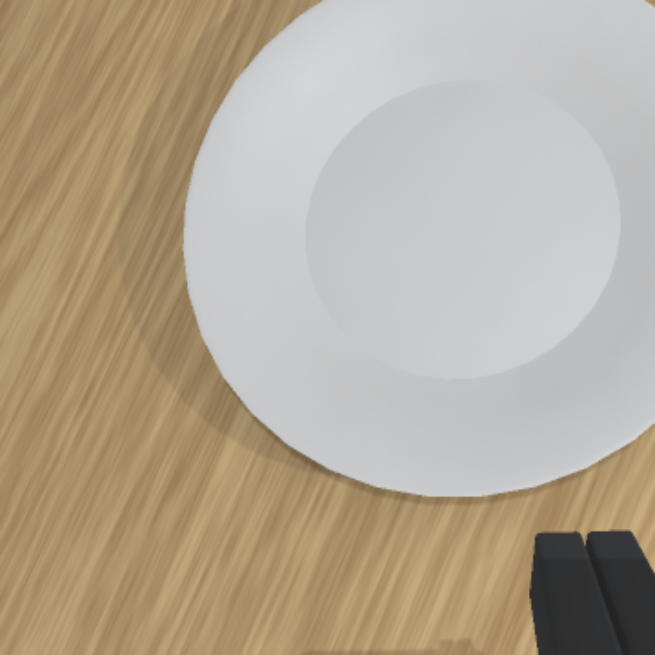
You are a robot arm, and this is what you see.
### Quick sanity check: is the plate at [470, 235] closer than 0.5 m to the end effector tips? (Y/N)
Y

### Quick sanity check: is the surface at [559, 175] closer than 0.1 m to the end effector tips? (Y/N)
N

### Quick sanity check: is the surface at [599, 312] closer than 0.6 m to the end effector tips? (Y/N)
Y

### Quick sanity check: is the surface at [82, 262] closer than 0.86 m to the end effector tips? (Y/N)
Y

